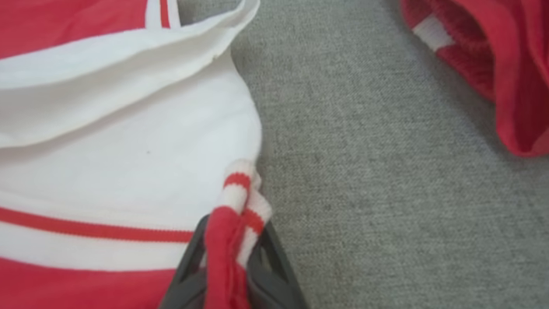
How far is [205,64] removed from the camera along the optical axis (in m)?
0.145

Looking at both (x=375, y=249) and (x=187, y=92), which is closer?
(x=375, y=249)

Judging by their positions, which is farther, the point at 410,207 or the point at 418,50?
the point at 418,50

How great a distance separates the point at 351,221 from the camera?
0.331 feet

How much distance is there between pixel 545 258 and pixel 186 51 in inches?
4.95

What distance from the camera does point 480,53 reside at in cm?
12.7

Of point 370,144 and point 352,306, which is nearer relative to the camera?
point 352,306

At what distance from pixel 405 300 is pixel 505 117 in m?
0.059

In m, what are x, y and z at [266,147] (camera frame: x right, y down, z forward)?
(-0.003, -0.002, 0.119)

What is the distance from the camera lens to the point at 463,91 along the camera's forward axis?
13.4 centimetres

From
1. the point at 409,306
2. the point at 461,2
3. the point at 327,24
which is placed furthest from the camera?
the point at 327,24

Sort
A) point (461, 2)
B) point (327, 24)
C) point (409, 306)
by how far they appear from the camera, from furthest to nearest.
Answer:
point (327, 24) → point (461, 2) → point (409, 306)

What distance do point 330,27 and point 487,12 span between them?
0.213ft

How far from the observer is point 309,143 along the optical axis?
0.120 metres

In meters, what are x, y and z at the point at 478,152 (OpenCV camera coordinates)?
(0.059, 0.000, 0.116)

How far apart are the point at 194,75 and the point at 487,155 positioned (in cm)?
9.8

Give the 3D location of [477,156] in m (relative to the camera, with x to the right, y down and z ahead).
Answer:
(0.058, 0.001, 0.115)

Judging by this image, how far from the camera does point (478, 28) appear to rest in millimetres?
127

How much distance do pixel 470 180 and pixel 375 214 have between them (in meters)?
0.029

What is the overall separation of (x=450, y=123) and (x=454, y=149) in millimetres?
11

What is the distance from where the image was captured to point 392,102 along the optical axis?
131 mm

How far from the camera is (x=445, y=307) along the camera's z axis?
0.280 ft

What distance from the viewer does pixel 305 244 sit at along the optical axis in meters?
0.096
